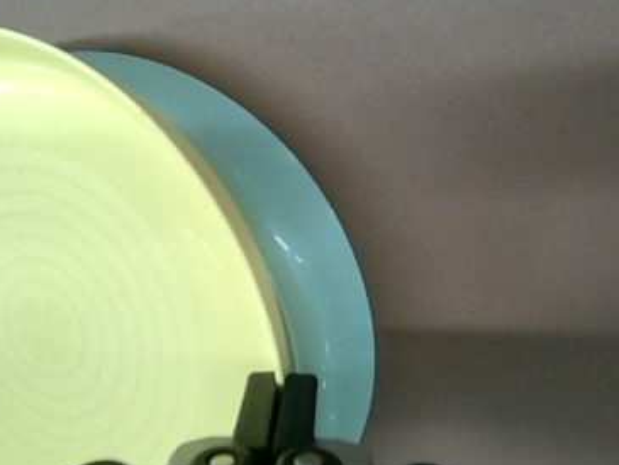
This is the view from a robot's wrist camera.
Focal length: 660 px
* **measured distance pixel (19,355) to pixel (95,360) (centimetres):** 3
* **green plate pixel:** (311,260)
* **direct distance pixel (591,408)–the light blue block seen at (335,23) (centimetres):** No light blue block in view.
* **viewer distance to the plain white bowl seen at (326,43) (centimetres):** Not in frame.
